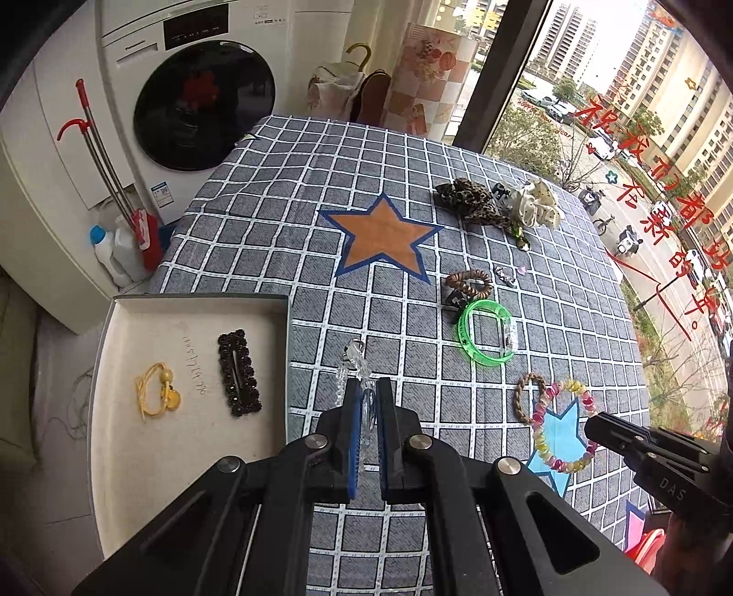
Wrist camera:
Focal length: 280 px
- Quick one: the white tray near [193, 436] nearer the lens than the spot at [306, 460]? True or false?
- False
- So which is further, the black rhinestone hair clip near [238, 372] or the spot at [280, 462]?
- The black rhinestone hair clip near [238, 372]
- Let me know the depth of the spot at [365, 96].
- Roughly 643mm
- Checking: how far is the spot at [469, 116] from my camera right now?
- Roughly 732mm
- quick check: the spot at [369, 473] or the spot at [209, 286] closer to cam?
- The spot at [369, 473]
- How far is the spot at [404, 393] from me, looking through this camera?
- Roughly 262mm
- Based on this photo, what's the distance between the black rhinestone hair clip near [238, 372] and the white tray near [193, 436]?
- Roughly 77mm
